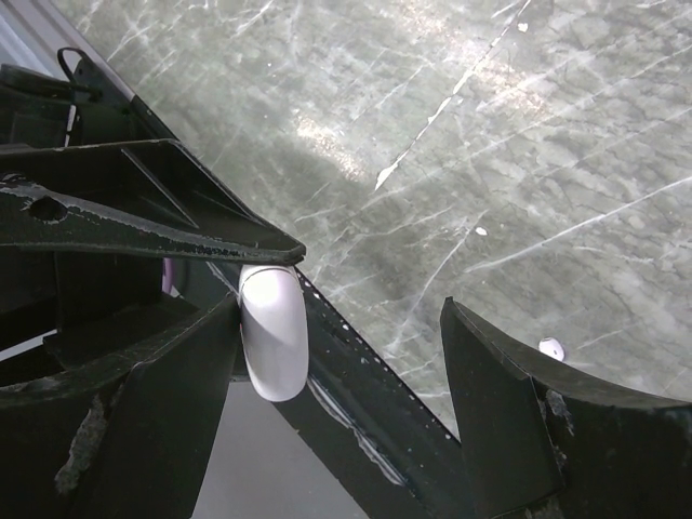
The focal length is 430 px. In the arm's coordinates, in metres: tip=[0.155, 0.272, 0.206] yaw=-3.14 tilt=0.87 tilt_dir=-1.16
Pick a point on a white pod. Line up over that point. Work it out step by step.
White pod: at (273, 305)
Spot straight below the gripper: (458, 258)
Error right in the image ≈ -0.017 m
Error up in the image ≈ 0.003 m
Image right, in the arm's axes = (cos(yaw), sin(yaw)) = (cos(-3.14), sin(-3.14)) = (-1.000, -0.002)
Image up, in the arm's axes = (-sin(yaw), cos(yaw)) = (0.002, -1.000)
Move = error right · image right + error up · image up = -0.017 · (-1.000, -0.002) + 0.003 · (0.002, -1.000) = (0.017, -0.003) m
New position = tip + move = (0.155, 0.272) + (0.017, -0.003) = (0.172, 0.269) m
Distance to move = √(0.017² + (-0.003)²) = 0.017 m
Lined up already (within 0.02 m)? 0.017 < 0.02, so yes
